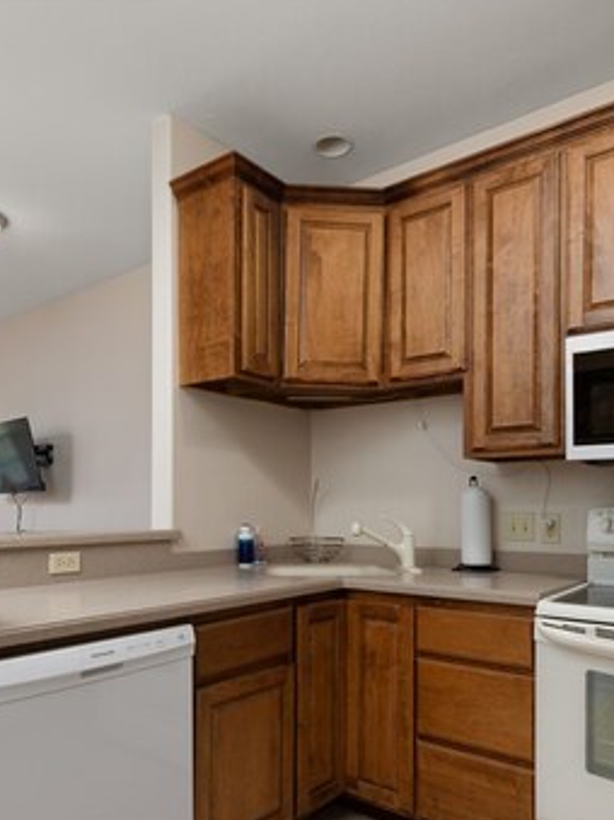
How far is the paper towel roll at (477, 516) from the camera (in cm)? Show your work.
Edges: (476, 476), (477, 569)
Actual size ≈ 35.4 cm
Apparent size = sqrt((477 - 476)^2 + (569 - 476)^2) = 93 px
Focal length ≈ 630 px
Distance = focal length * actual size / apparent size = 630 * 35.4 / 93 = 239.8 cm
